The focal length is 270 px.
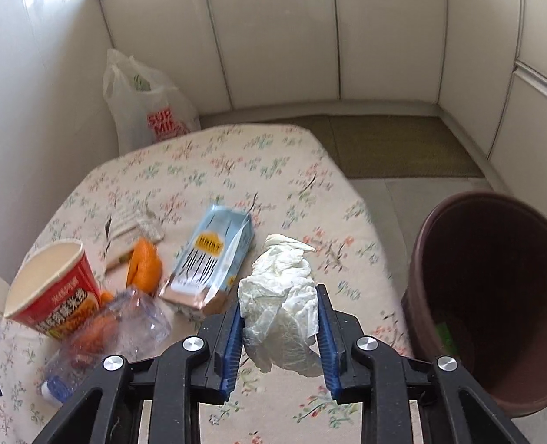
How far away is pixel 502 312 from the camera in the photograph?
290 mm

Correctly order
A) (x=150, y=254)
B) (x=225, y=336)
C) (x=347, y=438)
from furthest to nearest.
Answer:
(x=150, y=254)
(x=347, y=438)
(x=225, y=336)

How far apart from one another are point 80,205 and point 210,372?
0.515 m

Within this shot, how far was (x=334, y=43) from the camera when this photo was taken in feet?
2.432

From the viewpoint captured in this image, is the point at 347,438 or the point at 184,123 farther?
the point at 184,123

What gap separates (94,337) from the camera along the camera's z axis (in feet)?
0.717

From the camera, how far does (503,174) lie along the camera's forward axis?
0.523 m

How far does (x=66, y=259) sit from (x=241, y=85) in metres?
0.860

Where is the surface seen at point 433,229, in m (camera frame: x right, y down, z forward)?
(0.173, 0.007, 0.254)

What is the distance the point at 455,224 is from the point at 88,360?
17.86 inches

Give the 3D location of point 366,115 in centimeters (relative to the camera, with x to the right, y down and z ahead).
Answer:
(36.4, -42.7, 96.3)

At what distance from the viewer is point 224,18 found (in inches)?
27.07

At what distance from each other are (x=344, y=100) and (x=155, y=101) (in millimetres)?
674

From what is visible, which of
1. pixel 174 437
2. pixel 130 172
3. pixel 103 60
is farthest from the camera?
pixel 103 60

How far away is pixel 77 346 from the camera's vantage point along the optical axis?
214 mm

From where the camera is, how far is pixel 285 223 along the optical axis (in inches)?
12.41

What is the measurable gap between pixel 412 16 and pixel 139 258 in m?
1.016

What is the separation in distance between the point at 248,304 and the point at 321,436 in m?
0.160

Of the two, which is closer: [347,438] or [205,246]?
[347,438]

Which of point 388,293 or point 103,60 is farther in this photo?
point 103,60

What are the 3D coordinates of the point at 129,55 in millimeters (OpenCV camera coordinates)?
(-544, -627, 755)

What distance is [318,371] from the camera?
10.3 cm

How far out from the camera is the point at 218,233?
0.924ft
